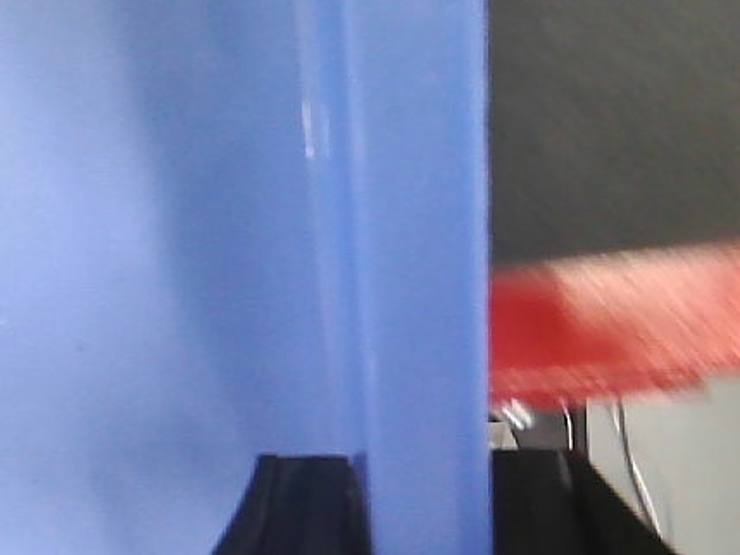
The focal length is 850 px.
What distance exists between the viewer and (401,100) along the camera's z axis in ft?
0.267

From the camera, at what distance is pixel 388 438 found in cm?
9.1

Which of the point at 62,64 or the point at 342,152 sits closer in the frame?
the point at 342,152

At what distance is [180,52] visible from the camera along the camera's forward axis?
0.430 ft

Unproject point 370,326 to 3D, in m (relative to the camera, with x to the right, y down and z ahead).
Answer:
(0.000, 0.005, 0.089)

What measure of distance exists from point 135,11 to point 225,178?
0.028m

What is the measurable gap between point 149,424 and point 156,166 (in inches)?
1.70

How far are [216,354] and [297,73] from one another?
0.158 feet

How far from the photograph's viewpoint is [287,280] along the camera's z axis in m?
0.142

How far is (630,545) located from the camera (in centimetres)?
8.7

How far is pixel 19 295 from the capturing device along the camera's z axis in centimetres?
13.8

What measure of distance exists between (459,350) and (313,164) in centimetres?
6.6

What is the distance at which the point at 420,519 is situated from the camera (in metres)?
0.091

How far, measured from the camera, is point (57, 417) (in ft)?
0.473

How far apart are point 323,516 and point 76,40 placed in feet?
0.272

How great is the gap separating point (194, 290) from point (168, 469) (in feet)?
0.107

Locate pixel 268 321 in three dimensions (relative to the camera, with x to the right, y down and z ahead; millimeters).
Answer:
(-17, 7, 142)

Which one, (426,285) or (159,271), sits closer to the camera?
(426,285)

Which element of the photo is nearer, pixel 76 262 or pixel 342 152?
pixel 342 152

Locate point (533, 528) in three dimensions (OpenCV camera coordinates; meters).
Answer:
(0.018, 0.027, 0.091)

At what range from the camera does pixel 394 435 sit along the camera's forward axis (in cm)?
9.1
